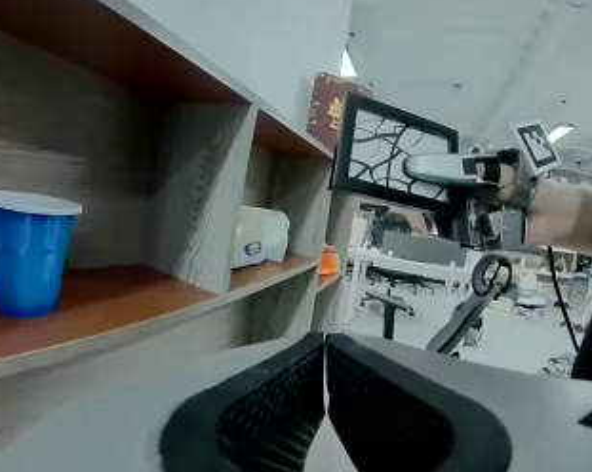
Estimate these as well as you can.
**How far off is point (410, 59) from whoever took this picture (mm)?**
Roughly 2699 mm from the viewpoint.

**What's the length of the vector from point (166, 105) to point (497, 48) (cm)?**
317.0 cm or so.

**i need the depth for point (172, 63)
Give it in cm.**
That's 20.7 cm.

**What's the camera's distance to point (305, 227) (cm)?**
That's 61.2 cm.

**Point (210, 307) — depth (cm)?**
It's about 29.5 cm away.

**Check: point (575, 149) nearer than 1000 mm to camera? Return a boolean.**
false

